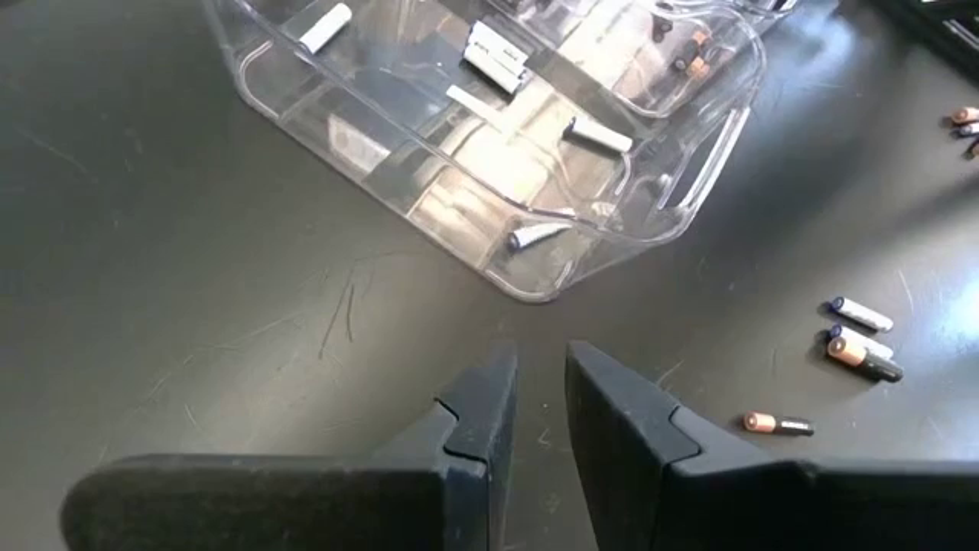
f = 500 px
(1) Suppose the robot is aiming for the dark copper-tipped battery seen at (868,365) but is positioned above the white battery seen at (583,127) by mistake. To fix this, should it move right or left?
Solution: Right.
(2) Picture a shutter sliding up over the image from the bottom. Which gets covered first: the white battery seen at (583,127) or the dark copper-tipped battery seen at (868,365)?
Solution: The dark copper-tipped battery.
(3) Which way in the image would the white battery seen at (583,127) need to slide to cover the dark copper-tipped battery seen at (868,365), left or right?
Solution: Right.
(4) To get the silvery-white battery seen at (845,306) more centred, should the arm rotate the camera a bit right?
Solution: Yes.
